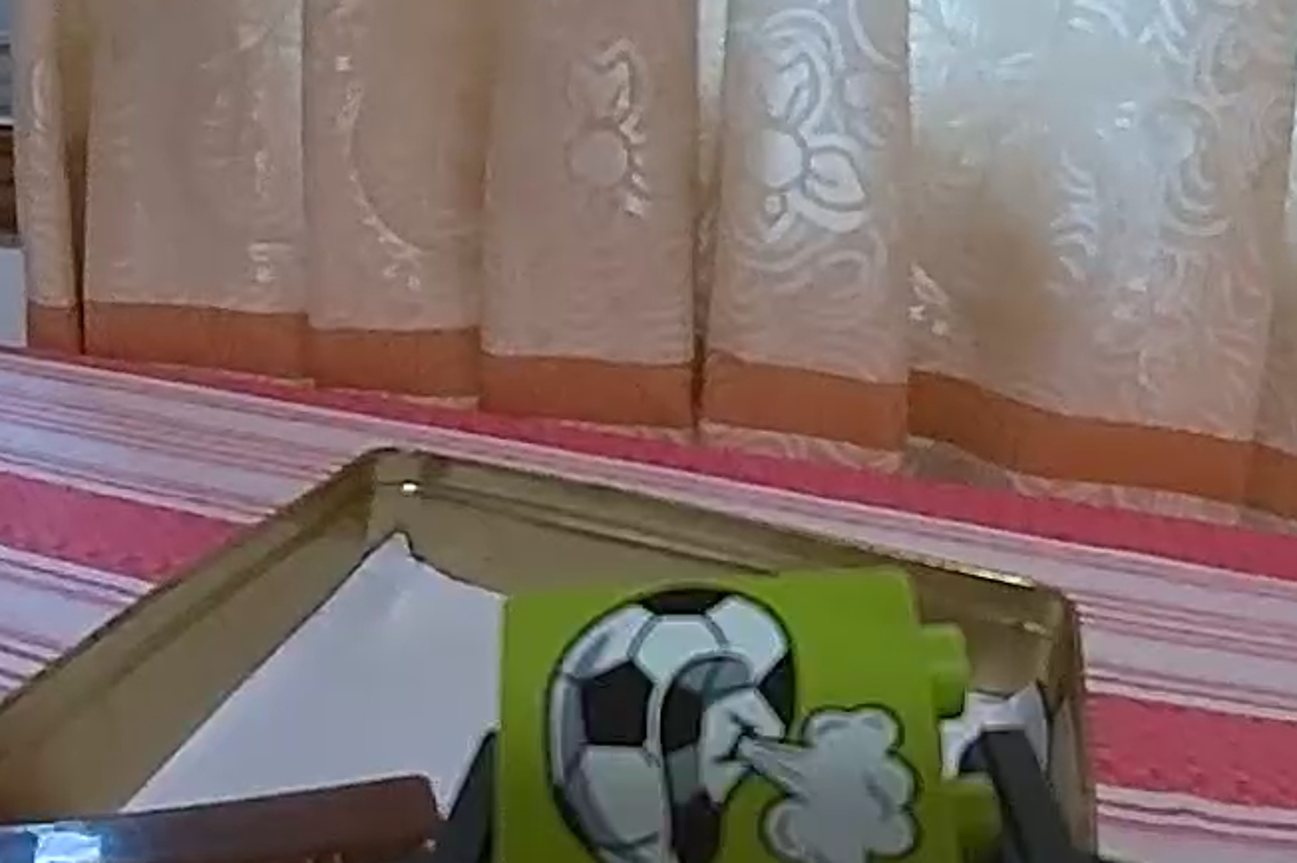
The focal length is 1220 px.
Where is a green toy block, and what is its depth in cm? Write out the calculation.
Position in the image: (725, 798)
Edge pixels: (498, 795), (941, 771)
Size in pixels = √((941 - 498)² + (795 - 771)²) = 444 px
Physical size ≈ 3.7 cm
Depth = focal length × physical size / size in pixels = 1220 × 3.7 / 444 = 10.2 cm
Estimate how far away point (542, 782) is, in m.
0.10
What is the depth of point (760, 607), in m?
0.11
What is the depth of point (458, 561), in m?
0.34
